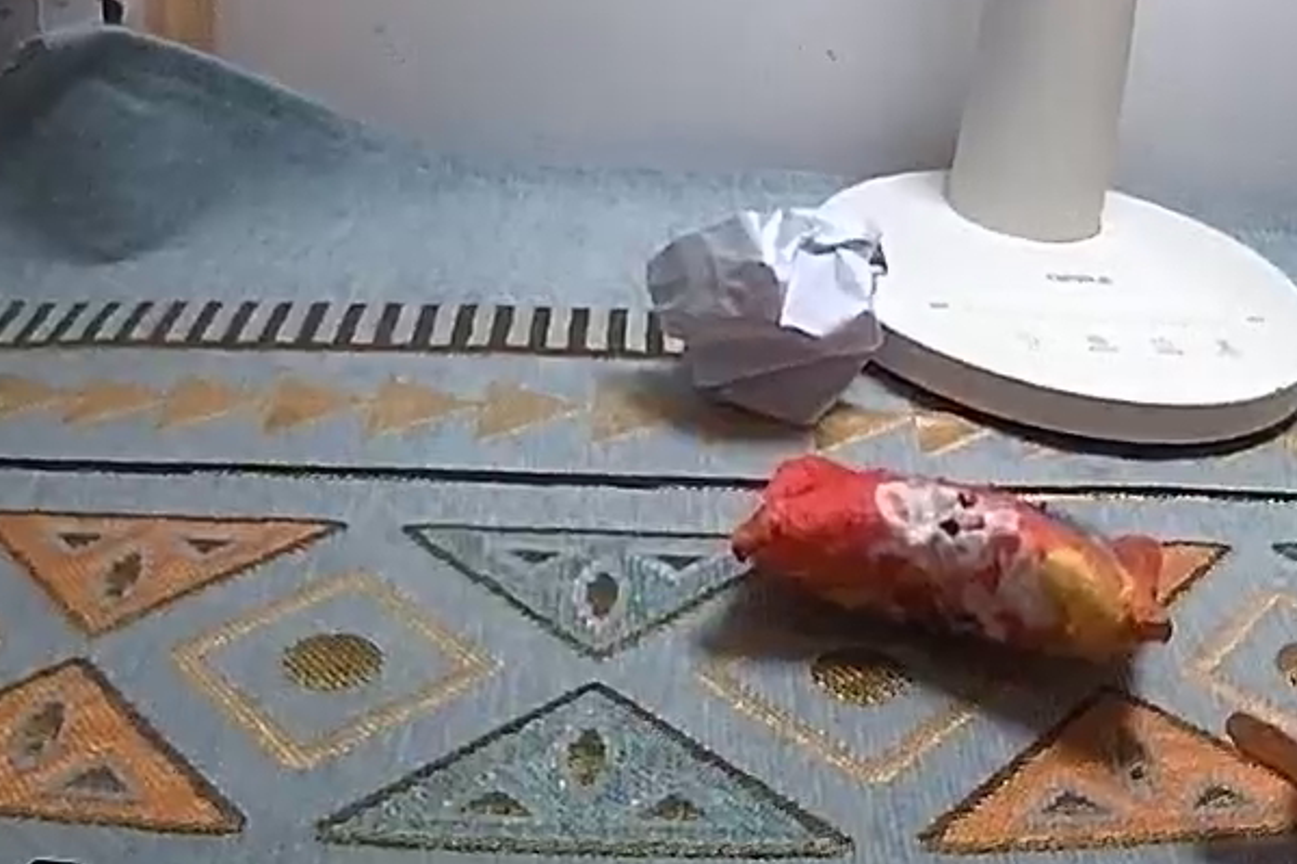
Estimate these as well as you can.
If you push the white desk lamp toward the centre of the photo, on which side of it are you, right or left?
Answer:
Right
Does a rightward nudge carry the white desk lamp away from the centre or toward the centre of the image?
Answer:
Away from the centre
